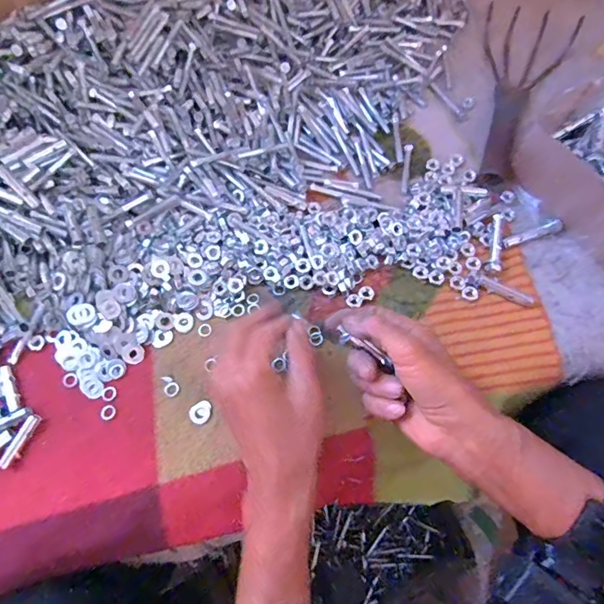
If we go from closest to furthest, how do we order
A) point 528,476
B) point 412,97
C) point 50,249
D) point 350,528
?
point 528,476 → point 50,249 → point 412,97 → point 350,528

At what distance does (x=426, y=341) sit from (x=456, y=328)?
97mm

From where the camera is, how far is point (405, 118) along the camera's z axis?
478mm

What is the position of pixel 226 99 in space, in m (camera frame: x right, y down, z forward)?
(-0.077, -0.207, 0.473)

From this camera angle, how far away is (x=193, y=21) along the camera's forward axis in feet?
1.618

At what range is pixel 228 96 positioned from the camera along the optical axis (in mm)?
475

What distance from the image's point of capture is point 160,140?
1.433 ft

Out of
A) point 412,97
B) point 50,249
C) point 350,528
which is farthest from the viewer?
point 350,528

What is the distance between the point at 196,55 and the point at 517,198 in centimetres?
35.8

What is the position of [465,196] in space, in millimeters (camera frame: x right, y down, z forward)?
(154, -99, 437)

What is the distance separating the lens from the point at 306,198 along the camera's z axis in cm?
44.4

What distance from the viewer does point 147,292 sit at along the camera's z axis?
41.3cm

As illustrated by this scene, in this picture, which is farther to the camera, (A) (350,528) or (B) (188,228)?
(A) (350,528)

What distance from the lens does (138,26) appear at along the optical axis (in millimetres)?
467

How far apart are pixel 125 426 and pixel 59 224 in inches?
7.73

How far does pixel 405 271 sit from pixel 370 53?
0.807ft

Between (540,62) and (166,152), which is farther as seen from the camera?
(540,62)

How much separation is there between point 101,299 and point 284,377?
194mm

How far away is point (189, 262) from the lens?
0.419m

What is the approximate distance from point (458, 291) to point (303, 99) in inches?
10.19

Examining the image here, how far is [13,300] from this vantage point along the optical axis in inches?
16.28

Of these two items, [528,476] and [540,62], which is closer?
[528,476]

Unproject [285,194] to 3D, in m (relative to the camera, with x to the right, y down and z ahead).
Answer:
(-0.016, -0.102, 0.443)
